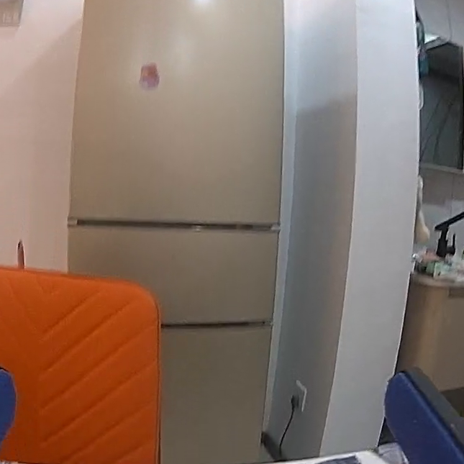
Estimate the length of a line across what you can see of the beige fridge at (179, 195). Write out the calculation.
Actual size ≈ 50.8 cm
Edges: (70, 190), (279, 200)
Size in the image = √((279 - 70)² + (200 - 190)²) = 209 px
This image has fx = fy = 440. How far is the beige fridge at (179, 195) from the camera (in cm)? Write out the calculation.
Depth = focal length × actual size / size in the image = 440 × 50.8 / 209 = 106.9 cm
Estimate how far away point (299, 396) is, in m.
1.467
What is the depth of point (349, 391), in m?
1.284
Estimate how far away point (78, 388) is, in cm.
60.1
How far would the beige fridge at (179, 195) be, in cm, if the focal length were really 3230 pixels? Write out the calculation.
Depth = focal length × actual size / size in the image = 3230 × 50.8 / 209 = 785.1 cm
